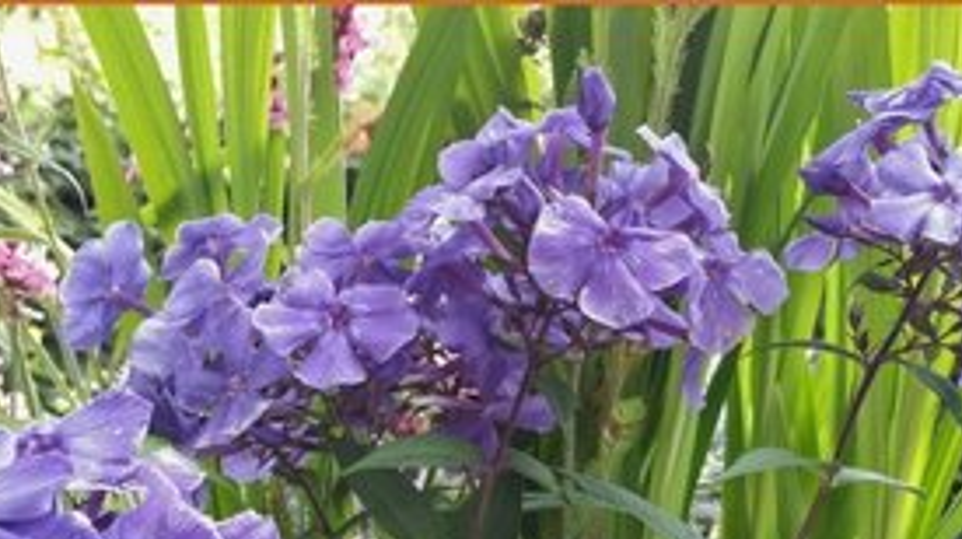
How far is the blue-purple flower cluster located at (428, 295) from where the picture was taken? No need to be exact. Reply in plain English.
It's 0.62 meters away.
